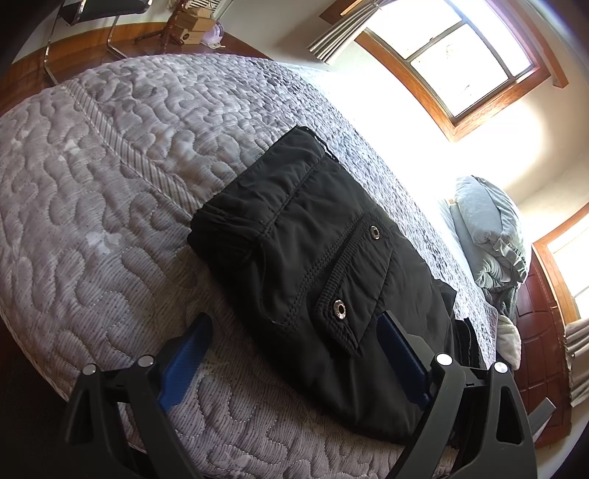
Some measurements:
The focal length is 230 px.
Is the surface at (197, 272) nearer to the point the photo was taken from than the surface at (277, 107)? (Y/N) Y.
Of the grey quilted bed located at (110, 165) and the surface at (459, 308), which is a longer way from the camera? surface at (459, 308)
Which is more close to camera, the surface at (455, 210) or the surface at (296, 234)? surface at (296, 234)
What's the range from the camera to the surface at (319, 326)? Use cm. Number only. 11.4
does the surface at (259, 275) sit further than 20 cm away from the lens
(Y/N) N.
